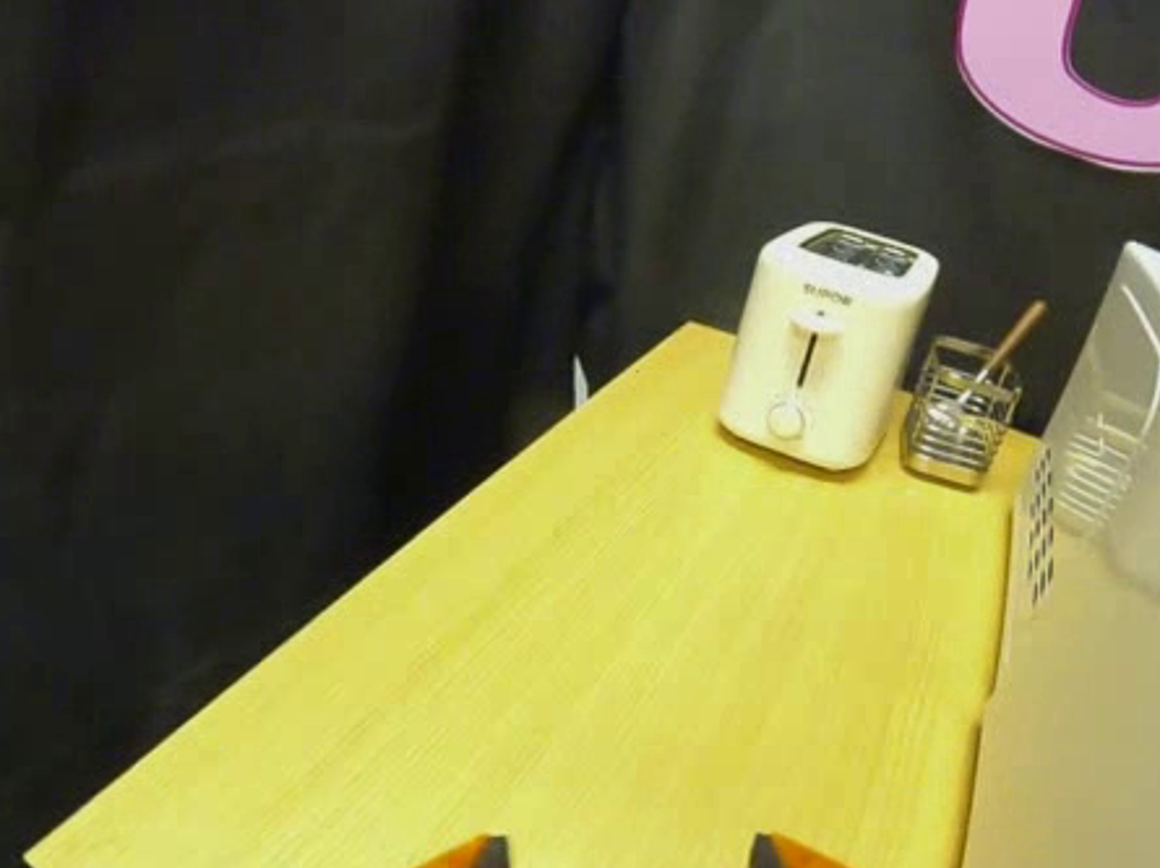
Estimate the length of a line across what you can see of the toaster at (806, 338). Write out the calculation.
Actual size ≈ 12.4 cm
Edges: (742, 319), (904, 369)
Apparent size = √((904 − 742)² + (369 − 319)²) = 170 px
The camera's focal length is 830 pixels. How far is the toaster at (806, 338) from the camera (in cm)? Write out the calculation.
Depth = focal length × actual size ÷ apparent size = 830 × 12.4 ÷ 170 = 60.5 cm
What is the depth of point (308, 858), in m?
0.279
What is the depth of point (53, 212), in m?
0.308
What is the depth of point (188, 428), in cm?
44.3
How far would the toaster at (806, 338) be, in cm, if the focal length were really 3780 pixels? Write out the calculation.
Depth = focal length × actual size ÷ apparent size = 3780 × 12.4 ÷ 170 = 275.7 cm
